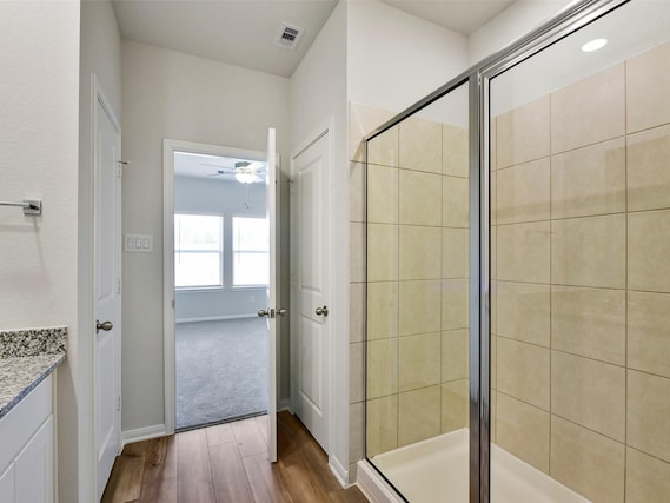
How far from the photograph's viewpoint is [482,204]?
1.26 m

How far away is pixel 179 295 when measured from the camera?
641 centimetres

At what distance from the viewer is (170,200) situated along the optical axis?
8.13ft

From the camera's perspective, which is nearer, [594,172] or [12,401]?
[12,401]

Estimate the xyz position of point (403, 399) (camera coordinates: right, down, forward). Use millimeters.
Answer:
(382, 824, 1878)

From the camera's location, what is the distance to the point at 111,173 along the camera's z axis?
2043mm

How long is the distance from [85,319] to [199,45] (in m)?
1.99

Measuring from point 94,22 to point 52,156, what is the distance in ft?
2.55

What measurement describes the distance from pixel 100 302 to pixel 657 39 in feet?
8.77

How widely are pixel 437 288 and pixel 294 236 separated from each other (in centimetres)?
137

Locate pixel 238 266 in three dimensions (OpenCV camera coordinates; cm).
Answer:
(-192, 31, 692)

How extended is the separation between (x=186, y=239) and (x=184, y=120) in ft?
14.3

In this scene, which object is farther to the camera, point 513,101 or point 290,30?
point 290,30

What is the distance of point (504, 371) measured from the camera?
169 centimetres

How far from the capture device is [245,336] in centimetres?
551

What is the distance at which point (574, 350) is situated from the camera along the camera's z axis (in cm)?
155

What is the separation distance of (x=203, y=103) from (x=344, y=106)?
1.26 metres

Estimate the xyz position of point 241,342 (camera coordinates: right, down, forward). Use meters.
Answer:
(-1.37, 1.35, 5.14)

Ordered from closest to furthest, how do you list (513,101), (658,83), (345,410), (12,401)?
1. (12,401)
2. (658,83)
3. (513,101)
4. (345,410)

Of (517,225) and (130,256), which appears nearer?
(517,225)

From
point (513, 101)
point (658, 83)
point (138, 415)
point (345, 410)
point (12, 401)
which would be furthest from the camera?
point (138, 415)

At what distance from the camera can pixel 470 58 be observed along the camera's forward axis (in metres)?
2.30

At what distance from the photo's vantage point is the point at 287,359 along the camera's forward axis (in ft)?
9.31
